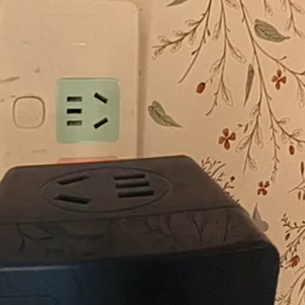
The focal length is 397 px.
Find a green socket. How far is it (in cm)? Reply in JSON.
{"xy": [88, 110], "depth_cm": 20.7}
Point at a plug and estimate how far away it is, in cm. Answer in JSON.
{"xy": [115, 276], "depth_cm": 6.1}
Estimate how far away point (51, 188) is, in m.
0.10
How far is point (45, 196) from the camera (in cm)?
9.0
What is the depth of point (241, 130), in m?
0.27
